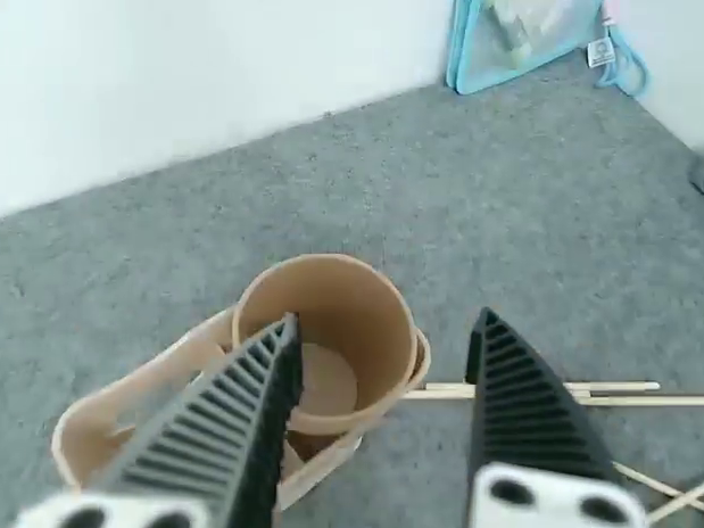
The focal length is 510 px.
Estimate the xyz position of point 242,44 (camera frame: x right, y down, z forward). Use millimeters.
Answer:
(-85, -170, 402)

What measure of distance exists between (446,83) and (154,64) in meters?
0.327

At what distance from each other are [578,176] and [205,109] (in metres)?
0.383

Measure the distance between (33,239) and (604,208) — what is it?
527 millimetres

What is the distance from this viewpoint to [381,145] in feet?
1.747

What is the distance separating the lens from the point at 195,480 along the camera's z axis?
0.271 feet

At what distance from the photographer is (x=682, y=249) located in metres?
0.510

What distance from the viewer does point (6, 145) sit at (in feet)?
1.173

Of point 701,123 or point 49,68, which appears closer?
point 49,68

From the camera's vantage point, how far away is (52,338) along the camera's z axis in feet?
1.224

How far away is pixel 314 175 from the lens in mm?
496

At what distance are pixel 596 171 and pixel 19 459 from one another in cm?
57.4

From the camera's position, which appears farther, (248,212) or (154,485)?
(248,212)

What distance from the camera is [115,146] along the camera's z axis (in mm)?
407

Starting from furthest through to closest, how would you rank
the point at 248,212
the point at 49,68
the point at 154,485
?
the point at 248,212
the point at 49,68
the point at 154,485

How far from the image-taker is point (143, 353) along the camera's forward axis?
37.6cm

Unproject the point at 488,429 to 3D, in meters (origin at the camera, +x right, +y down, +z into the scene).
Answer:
(0.025, 0.030, 0.094)
